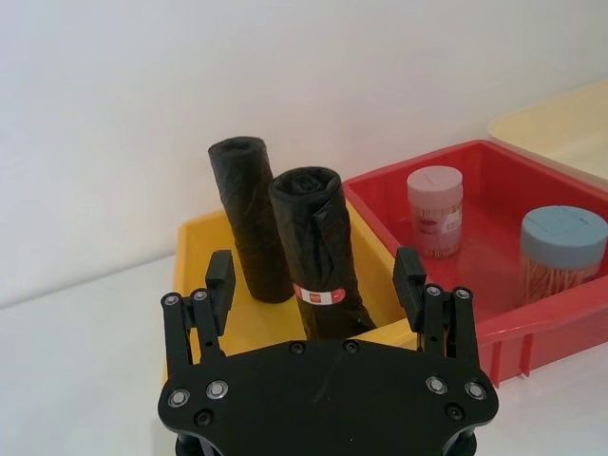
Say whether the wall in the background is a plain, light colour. Yes, the wall is plain and light-coloured.
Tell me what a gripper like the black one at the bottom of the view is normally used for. It is normally used for grasping and moving objects.
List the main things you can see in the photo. There are two black rolls, a yellow bin, a red bin, two lidded containers of thin sticks, part of a cream bin and a black gripper.
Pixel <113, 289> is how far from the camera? 0.439 m.
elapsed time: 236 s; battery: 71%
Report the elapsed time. 236 seconds
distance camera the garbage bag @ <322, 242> 0.204 m.
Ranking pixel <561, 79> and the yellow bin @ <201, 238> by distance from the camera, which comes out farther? Pixel <561, 79>.
